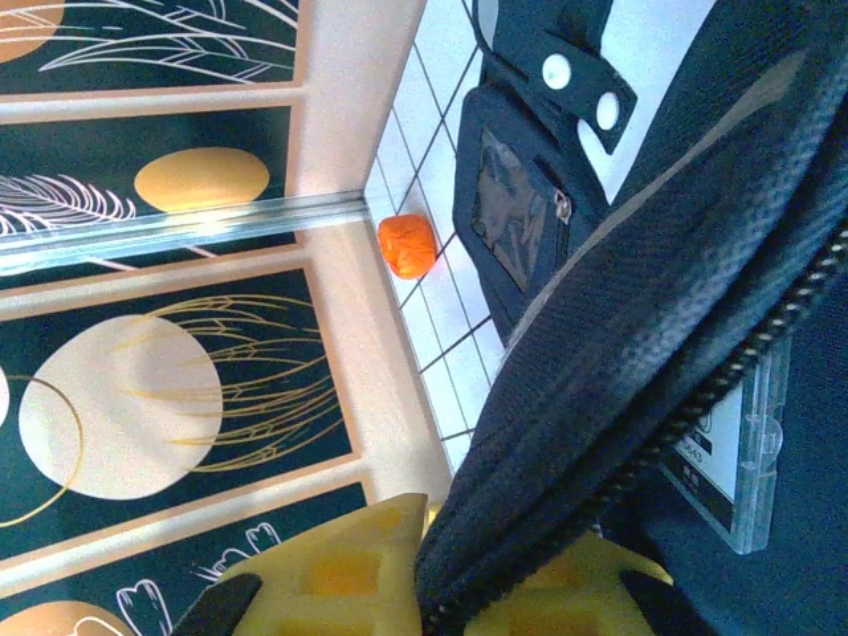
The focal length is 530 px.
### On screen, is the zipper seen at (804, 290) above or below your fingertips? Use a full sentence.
The zipper seen at (804, 290) appears above the fingertips in the picture.

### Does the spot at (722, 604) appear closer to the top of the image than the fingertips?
No.

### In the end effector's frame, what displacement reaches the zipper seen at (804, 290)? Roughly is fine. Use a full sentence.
The displacement from the fingertips to the zipper seen at (804, 290) in the end-effector frame is 4 centimeters to the right, 5 centimeters up and 2 centimeters back.

